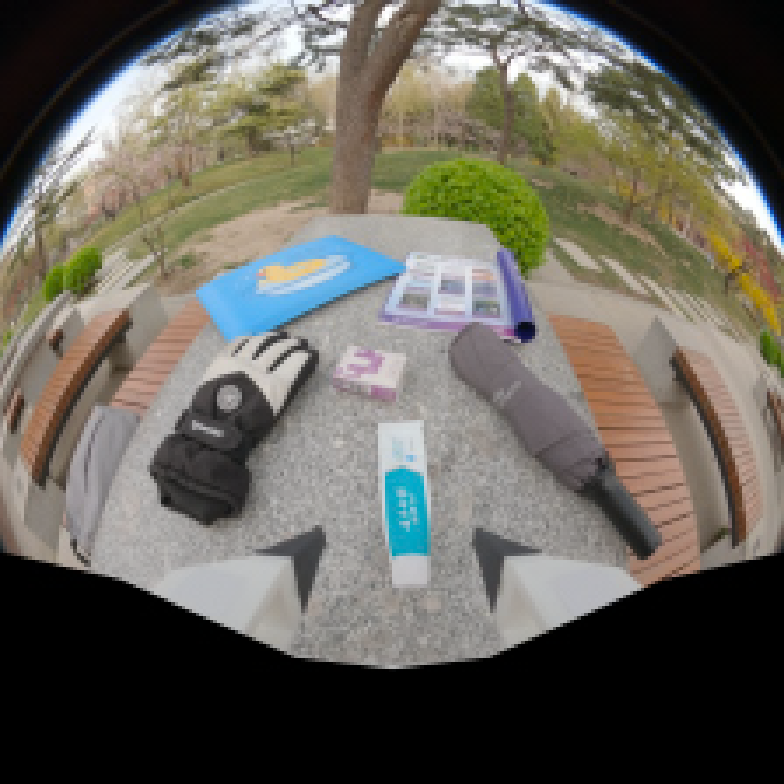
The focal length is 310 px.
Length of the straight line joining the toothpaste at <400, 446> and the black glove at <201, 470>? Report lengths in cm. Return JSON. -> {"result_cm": 19}
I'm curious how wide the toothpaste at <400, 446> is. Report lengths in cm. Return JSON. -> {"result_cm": 4}
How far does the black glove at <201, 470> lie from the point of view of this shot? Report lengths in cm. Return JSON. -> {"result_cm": 22}
